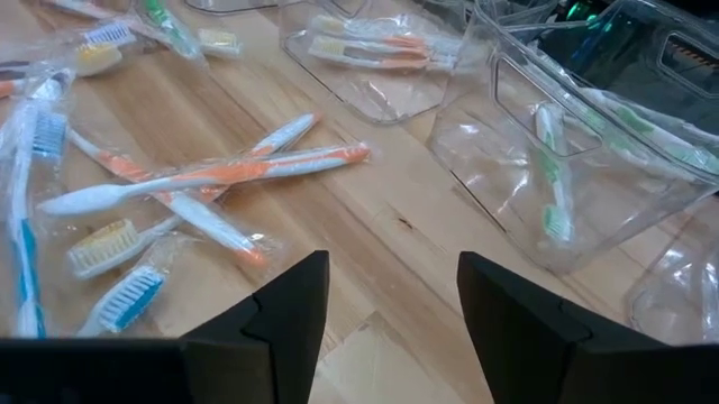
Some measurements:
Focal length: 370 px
Q: Which object lies further away from the lens, the spot at pixel (420, 198) or the spot at pixel (98, 311)?
A: The spot at pixel (420, 198)
Q: the spot at pixel (81, 33) or the spot at pixel (324, 34) nearer to camera
A: The spot at pixel (81, 33)
Q: Tell me how far into the scene the spot at pixel (254, 184) sits, measured from the camera. Report lengths in centimeters.
A: Around 22.7 centimetres
Q: Estimate the distance between the camera and the spot at pixel (334, 115). Report lengths in centimeters.
A: Around 29.0 centimetres
Q: Depth reading at the spot at pixel (127, 155) in centimeters?
A: Around 21.7 centimetres
Q: Determine the distance from the spot at pixel (324, 34) to the spot at pixel (420, 198). Report lengths in centimeters.
A: Around 17.7 centimetres
